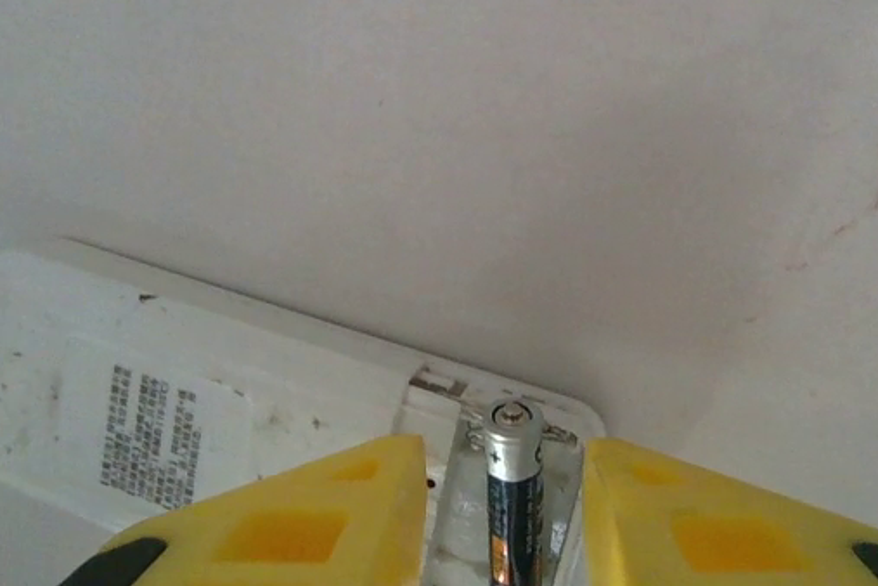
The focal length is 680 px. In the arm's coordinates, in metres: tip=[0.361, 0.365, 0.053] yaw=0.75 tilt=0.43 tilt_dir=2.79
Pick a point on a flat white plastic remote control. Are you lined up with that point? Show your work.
Flat white plastic remote control: pixel (151, 408)
Going straight down, the gripper lands at: (521, 433)
Error right in the image ≈ -0.070 m
Error up in the image ≈ -0.003 m
Image right, in the arm's axes = (cos(yaw), sin(yaw)) = (cos(0.75), sin(0.75)) = (0.732, 0.682)
Image up, in the arm's axes = (-sin(yaw), cos(yaw)) = (-0.682, 0.732)
Move = error right × image right + error up × image up = -0.070 × (0.732, 0.682) + (-0.003) × (-0.682, 0.732) = (-0.049, -0.050) m
New position = tip + move = (0.361, 0.365) + (-0.049, -0.050) = (0.312, 0.315) m
Distance to move = √((-0.049)² + (-0.050)²) = 0.070 m
Lined up (within 0.02 m)? 0.070 ≥ 0.02, so no
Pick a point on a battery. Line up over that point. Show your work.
Battery: pixel (516, 524)
Going straight down, the gripper lands at: (521, 433)
Error right in the image ≈ 0.000 m
Error up in the image ≈ -0.016 m
Image right, in the arm's axes = (cos(yaw), sin(yaw)) = (cos(0.75), sin(0.75)) = (0.732, 0.682)
Image up, in the arm's axes = (-sin(yaw), cos(yaw)) = (-0.682, 0.732)
Move = error right × image right + error up × image up = 0.000 × (0.732, 0.682) + (-0.016) × (-0.682, 0.732) = (0.011, -0.012) m
New position = tip + move = (0.361, 0.365) + (0.011, -0.012) = (0.372, 0.353) m
Distance to move = √(0.011² + (-0.012)²) = 0.016 m
Lined up to begin with (within 0.02 m)? 0.016 < 0.02, so yes
